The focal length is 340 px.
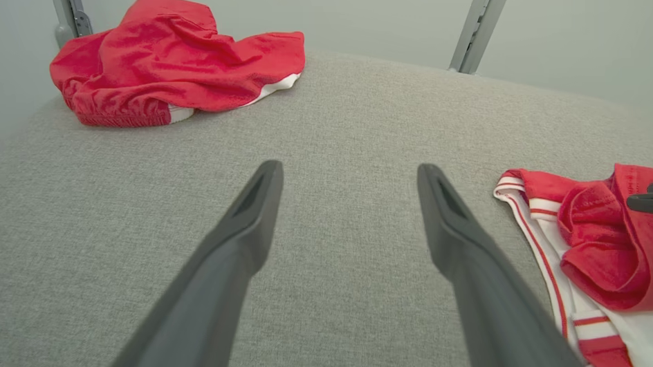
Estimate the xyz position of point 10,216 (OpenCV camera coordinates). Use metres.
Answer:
(-0.215, 0.023, 0.231)

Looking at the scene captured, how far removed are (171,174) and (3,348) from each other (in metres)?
0.138

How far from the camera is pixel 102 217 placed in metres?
0.237

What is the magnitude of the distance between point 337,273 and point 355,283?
1.3 centimetres

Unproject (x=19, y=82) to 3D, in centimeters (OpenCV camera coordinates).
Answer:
(-60.1, -19.7, 64.4)

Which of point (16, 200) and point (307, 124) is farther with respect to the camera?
point (307, 124)

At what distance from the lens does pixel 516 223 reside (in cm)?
27.2

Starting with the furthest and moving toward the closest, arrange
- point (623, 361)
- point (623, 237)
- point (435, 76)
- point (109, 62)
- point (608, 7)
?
point (608, 7)
point (435, 76)
point (109, 62)
point (623, 237)
point (623, 361)

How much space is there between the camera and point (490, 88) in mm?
469

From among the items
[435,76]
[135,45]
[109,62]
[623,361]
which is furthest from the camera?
[435,76]

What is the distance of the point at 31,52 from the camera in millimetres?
659

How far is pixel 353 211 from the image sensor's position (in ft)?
0.863

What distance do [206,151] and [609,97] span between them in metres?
1.092

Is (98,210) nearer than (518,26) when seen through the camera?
Yes

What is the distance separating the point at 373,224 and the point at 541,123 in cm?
28.7

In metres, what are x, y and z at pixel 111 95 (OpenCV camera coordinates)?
(-0.178, -0.073, 0.278)

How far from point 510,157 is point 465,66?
0.640 meters

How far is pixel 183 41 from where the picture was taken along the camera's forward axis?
1.179 ft

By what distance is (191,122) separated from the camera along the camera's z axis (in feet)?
1.036

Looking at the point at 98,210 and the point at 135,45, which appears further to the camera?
the point at 135,45

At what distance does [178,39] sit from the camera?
1.161 ft

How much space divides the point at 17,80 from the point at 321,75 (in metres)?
0.635

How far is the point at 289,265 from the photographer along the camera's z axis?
0.230 metres
